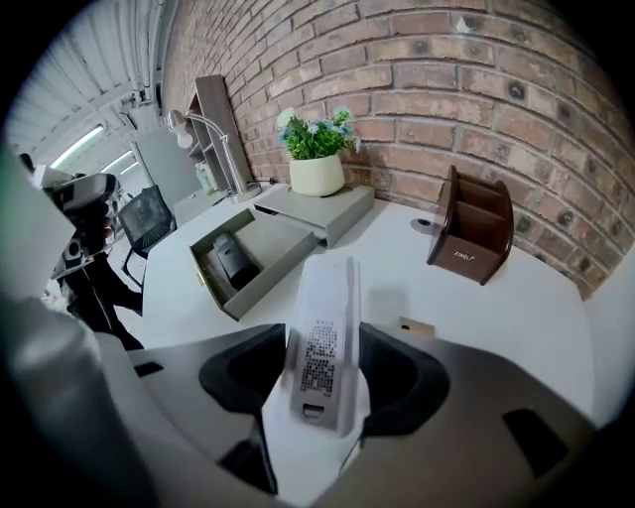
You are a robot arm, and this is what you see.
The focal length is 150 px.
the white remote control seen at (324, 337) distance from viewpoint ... 8.7 centimetres.
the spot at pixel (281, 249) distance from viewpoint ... 27.5 centimetres.
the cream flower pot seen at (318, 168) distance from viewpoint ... 27.6 centimetres.
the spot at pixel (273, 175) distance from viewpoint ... 61.2 centimetres.
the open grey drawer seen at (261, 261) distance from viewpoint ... 26.2 centimetres.
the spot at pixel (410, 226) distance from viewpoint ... 28.0 centimetres.
